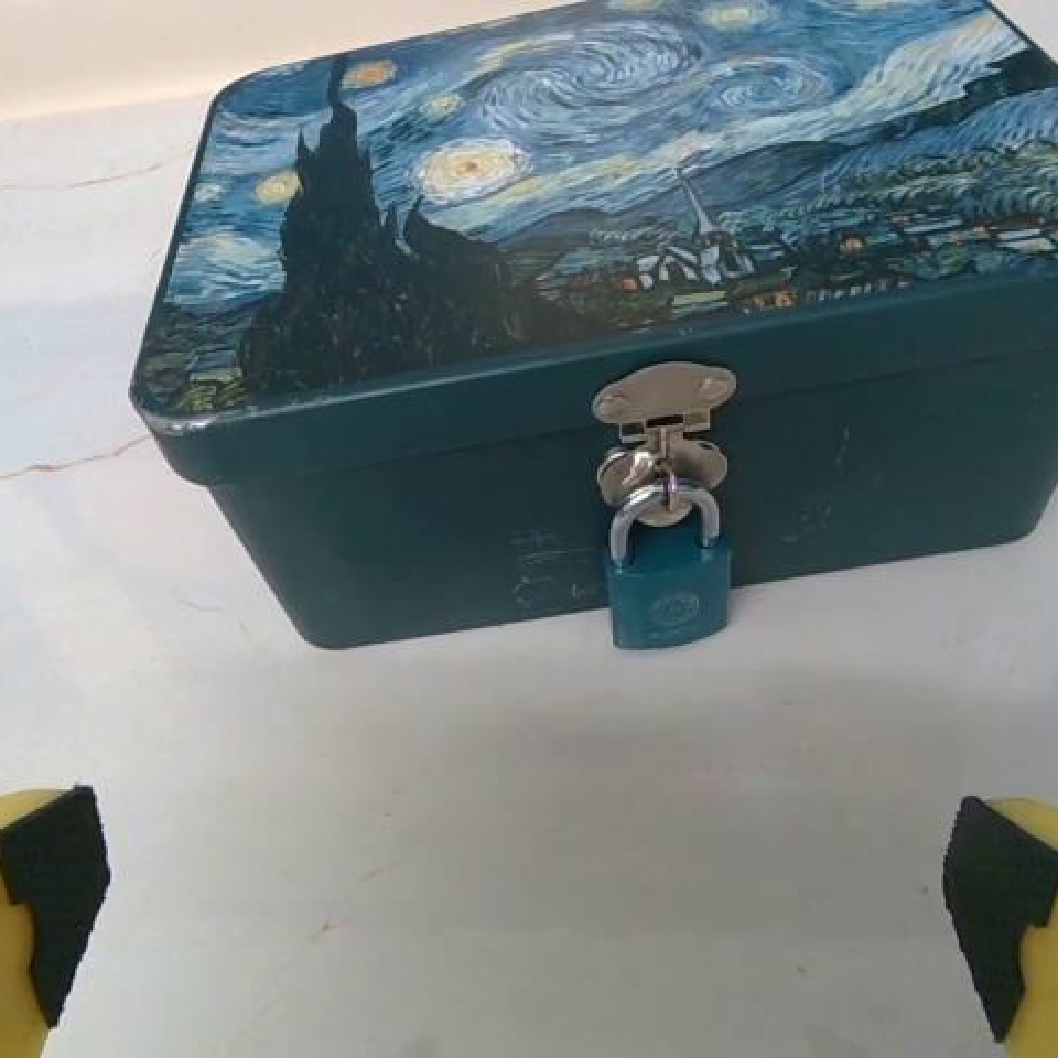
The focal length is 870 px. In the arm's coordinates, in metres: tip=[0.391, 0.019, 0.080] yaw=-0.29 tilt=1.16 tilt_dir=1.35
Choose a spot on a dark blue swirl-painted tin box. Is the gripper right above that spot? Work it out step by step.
Dark blue swirl-painted tin box: at (693, 179)
Where the gripper would land: (575, 980)
Gap right in the image ~ 0.031 m
Gap up in the image ~ 0.112 m
Image right, in the arm's axes = (cos(yaw), sin(yaw)) = (cos(-0.29), sin(-0.29)) = (0.958, -0.286)
Image up, in the arm's axes = (-sin(yaw), cos(yaw)) = (0.286, 0.958)
Move = gap right * image right + gap up * image up = 0.031 * (0.958, -0.286) + 0.112 * (0.286, 0.958) = (0.062, 0.098) m
Target = tip + move = (0.391, 0.019) + (0.062, 0.098) = (0.453, 0.117) m
Distance to move = sqrt(0.062**2 + 0.098**2) = 0.116 m
Lined up (within 0.02 m)? 0.116 >= 0.02, so no
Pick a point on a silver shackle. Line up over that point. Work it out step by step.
Silver shackle: at (708, 521)
Where the gripper would land: (575, 980)
Gap right in the image ~ 0.029 m
Gap up in the image ~ 0.066 m
Image right, in the arm's axes = (cos(yaw), sin(yaw)) = (cos(-0.29), sin(-0.29)) = (0.958, -0.286)
Image up, in the arm's axes = (-sin(yaw), cos(yaw)) = (0.286, 0.958)
Move = gap right * image right + gap up * image up = 0.029 * (0.958, -0.286) + 0.066 * (0.286, 0.958) = (0.047, 0.055) m
Target = tip + move = (0.391, 0.019) + (0.047, 0.055) = (0.438, 0.074) m
Distance to move = sqrt(0.047**2 + 0.055**2) = 0.072 m
Lined up to begin with (within 0.02 m)? 0.072 >= 0.02, so no
